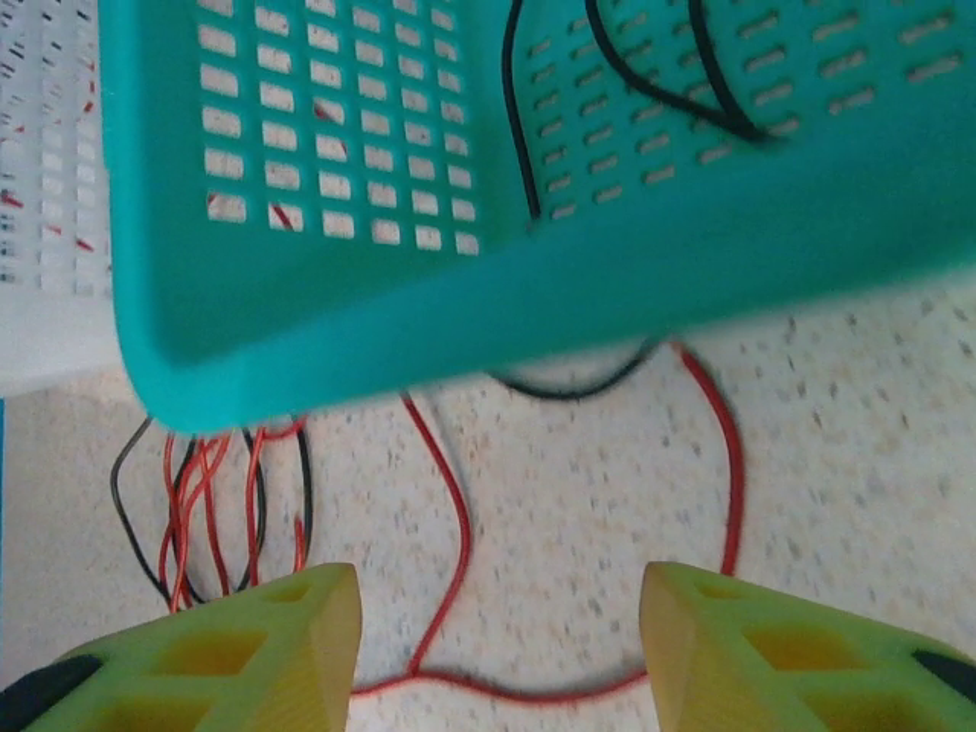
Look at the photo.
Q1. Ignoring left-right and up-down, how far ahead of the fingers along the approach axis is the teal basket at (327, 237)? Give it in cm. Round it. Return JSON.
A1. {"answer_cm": 8}

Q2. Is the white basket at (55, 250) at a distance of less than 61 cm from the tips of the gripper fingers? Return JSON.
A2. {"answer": true}

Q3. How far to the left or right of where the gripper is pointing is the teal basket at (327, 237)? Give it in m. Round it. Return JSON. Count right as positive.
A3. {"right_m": -0.04}

